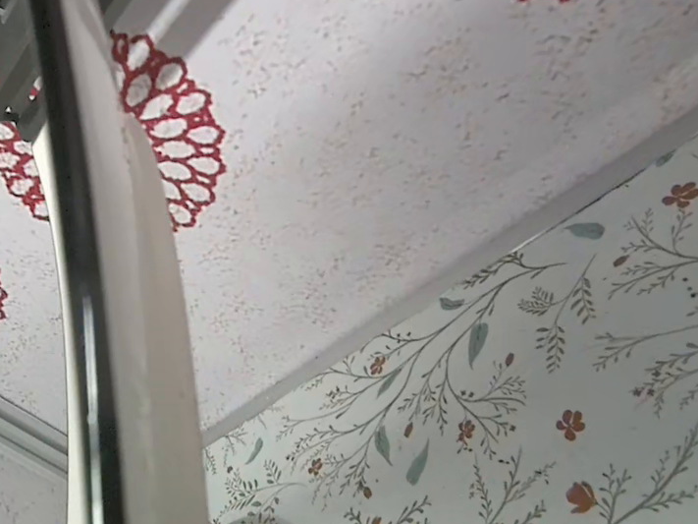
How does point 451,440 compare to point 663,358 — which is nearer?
point 663,358

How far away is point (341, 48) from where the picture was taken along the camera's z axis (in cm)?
47.9

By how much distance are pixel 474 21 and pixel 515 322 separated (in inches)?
7.64

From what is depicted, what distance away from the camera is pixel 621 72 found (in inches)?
19.97

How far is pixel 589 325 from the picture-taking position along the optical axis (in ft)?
1.503

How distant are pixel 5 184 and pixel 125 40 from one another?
18.0 centimetres

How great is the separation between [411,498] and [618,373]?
0.150 metres

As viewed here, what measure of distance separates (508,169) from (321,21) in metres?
0.185

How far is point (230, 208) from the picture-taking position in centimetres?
56.5

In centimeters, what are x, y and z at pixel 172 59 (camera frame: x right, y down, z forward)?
(-13.3, -14.3, 47.3)

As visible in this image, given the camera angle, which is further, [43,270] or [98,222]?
[43,270]

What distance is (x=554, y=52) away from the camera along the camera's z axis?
1.625 ft

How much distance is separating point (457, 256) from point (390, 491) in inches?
7.53

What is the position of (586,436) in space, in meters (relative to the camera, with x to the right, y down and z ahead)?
(0.123, 0.089, 0.422)

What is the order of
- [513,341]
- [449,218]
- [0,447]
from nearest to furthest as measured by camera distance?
1. [513,341]
2. [449,218]
3. [0,447]

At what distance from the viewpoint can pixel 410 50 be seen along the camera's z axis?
485 millimetres

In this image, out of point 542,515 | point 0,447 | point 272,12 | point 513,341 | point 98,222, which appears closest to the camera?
point 98,222

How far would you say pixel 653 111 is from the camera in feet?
1.709

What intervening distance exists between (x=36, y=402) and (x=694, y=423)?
0.632 metres

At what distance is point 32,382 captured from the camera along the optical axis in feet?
2.311

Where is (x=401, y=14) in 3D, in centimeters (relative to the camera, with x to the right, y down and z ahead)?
(3.2, -16.0, 46.8)

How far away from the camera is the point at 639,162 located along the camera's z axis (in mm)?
514

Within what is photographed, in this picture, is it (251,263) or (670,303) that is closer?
(670,303)
